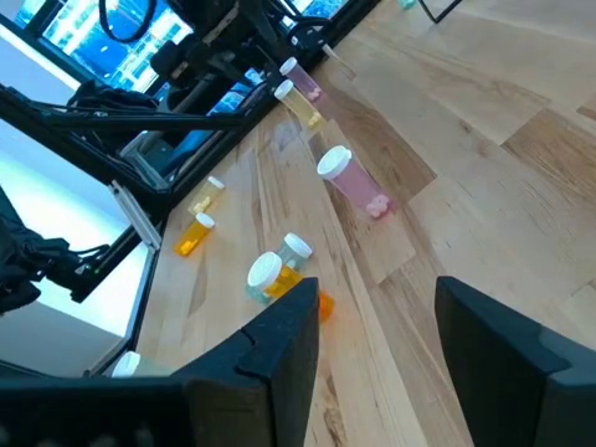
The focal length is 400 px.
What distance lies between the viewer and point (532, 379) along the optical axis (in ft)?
0.190

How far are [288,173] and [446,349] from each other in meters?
0.412

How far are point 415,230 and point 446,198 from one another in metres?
0.031

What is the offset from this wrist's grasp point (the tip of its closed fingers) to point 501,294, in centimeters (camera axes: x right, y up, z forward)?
(8.3, -1.9, 9.3)

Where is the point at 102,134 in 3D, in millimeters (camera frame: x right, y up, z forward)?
(-338, 155, 742)

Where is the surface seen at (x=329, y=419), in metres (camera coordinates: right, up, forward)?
(0.019, -0.117, 0.238)

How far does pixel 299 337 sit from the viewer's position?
7.7cm

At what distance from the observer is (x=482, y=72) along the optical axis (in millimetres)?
323

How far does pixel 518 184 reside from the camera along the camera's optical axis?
23.2 cm

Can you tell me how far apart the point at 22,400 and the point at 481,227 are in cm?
23.9

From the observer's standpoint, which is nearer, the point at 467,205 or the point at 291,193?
the point at 467,205

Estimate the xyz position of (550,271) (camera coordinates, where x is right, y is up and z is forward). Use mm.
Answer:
(127, -24, 187)

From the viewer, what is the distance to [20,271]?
734 millimetres

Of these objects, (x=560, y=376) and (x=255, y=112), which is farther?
(x=255, y=112)

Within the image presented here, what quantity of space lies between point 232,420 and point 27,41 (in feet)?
10.499

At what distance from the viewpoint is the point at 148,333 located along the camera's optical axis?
1.697 ft

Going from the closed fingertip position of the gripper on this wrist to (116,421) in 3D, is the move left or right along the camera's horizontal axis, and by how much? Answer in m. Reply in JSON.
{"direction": "left", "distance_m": 0.040}

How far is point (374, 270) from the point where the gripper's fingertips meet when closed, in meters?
0.180

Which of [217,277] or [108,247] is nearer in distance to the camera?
[217,277]

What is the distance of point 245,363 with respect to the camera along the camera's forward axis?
0.207ft

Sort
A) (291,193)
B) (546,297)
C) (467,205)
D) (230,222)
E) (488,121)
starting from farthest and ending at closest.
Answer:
1. (230,222)
2. (291,193)
3. (488,121)
4. (467,205)
5. (546,297)

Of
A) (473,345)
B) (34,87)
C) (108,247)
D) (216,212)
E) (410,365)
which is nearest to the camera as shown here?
(473,345)

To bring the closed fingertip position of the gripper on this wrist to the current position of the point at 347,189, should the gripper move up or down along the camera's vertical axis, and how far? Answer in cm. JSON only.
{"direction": "up", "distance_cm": 4.4}

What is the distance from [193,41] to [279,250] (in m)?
0.274

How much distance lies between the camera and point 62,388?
3.7cm

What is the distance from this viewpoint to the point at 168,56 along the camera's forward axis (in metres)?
0.467

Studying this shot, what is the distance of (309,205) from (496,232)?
0.211 metres
